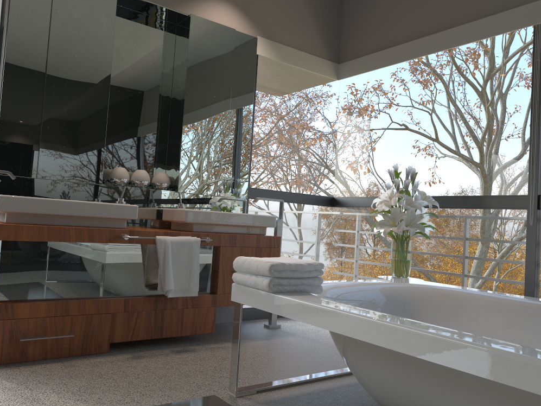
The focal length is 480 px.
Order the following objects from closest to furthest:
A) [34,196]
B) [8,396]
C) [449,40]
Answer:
[8,396] → [34,196] → [449,40]

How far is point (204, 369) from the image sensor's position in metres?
2.57

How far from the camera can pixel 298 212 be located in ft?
31.4

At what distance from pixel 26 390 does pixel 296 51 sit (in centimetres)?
326

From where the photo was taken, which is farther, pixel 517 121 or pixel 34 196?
pixel 517 121

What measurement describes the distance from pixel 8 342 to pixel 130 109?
5.86ft

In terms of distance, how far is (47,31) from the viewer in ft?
9.80

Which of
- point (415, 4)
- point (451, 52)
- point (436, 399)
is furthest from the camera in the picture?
point (451, 52)

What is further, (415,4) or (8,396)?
(415,4)

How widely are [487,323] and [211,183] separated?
6.97ft

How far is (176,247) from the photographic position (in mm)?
2907

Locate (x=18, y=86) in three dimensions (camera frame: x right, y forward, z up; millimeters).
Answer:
(-1513, 2891, 703)

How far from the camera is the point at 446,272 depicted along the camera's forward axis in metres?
7.09

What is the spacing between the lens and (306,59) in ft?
14.0

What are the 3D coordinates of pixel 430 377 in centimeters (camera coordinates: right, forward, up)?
(55, 167, -60)

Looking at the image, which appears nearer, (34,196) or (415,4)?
(34,196)

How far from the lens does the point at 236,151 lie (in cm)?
382

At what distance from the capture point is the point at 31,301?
8.34ft

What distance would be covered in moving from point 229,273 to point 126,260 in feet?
2.31

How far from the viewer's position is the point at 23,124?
2.90 metres

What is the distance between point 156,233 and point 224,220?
1.73ft

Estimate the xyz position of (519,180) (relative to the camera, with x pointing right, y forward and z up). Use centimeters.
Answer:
(249, 480, 23)

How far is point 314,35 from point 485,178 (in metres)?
12.2
